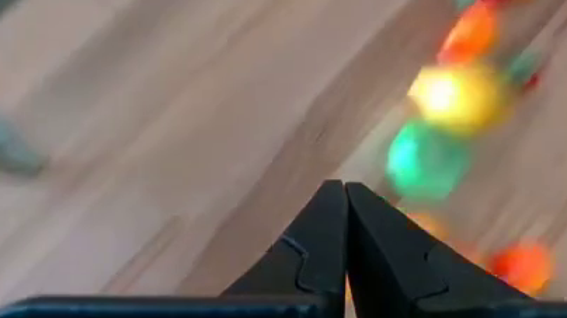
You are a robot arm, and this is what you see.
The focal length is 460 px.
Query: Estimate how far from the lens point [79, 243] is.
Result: 282 millimetres
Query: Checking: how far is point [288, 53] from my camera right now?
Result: 310 millimetres
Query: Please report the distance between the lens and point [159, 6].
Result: 306 millimetres
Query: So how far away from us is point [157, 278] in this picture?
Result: 283 millimetres
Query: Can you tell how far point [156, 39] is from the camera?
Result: 302 millimetres
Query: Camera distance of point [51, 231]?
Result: 281 millimetres
